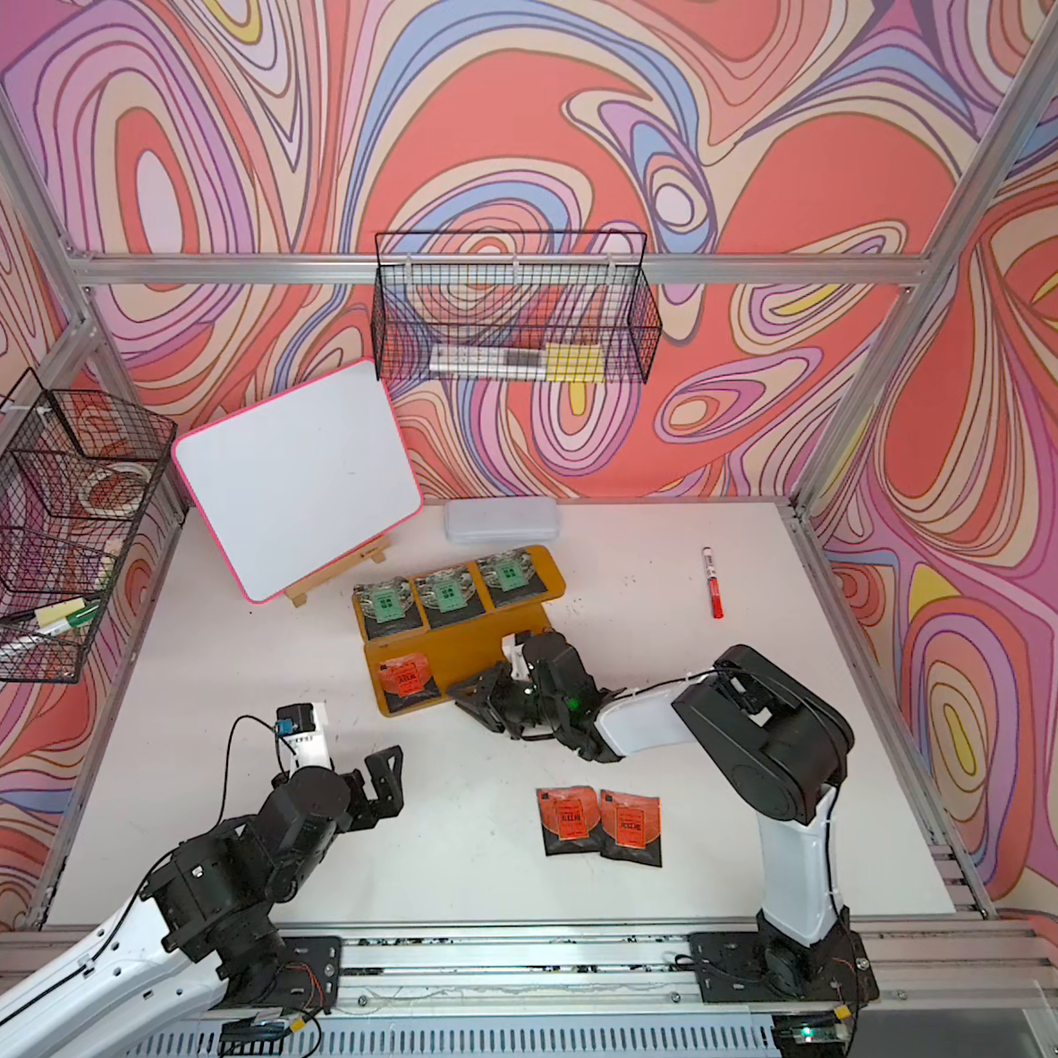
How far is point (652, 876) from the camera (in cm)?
82.4
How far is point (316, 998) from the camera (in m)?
0.724
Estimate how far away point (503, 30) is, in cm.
73.7
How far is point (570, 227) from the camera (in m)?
0.896
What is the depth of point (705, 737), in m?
0.554
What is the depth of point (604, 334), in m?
1.017
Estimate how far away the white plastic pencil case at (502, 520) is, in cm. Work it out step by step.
Opposite edges: (444, 520), (560, 520)
Real size ≈ 21.1 cm
Size in the image = 560 − 444 = 116 px
Focal length ≈ 660 px
Depth = focal length × real size ÷ size in the image = 660 × 21.1 ÷ 116 = 120.1 cm
